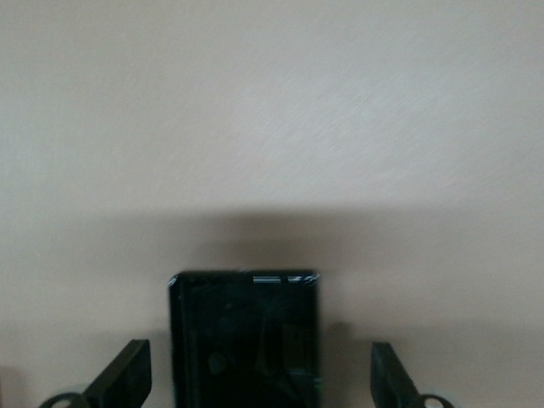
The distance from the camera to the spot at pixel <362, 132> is 17 centimeters.
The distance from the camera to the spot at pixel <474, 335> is 17 centimeters.
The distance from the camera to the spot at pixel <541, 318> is 17 centimeters.
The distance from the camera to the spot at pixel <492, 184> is 17 centimeters.
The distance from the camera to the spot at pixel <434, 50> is 16 centimeters.
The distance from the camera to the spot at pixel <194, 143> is 18 centimeters.
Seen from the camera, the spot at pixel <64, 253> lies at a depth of 19 centimeters.
